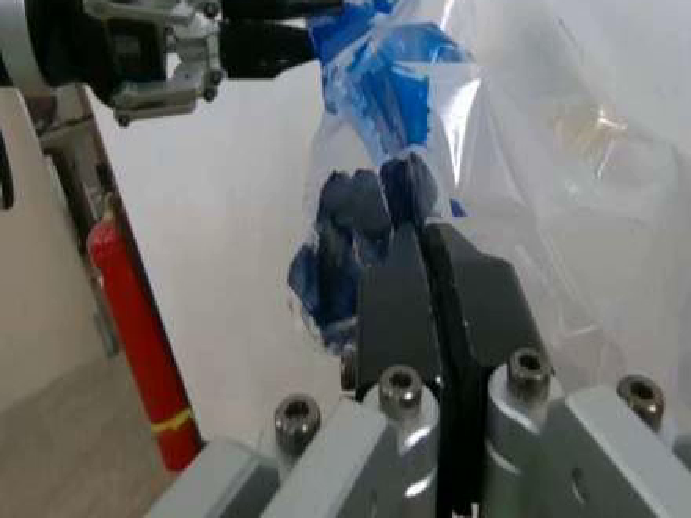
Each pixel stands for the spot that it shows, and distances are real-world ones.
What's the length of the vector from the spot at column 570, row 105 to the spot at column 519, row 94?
That's roughly 0.046 meters.
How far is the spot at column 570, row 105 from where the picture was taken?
It's roughly 0.428 meters from the lens.
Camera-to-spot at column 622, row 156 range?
0.412 meters, roughly.
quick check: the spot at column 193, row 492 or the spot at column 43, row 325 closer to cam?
The spot at column 193, row 492 is nearer the lens.
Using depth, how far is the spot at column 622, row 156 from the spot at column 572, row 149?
roughly 0.040 meters
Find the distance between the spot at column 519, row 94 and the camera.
About 0.452 meters.
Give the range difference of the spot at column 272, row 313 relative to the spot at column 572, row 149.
The gap is 0.362 meters.
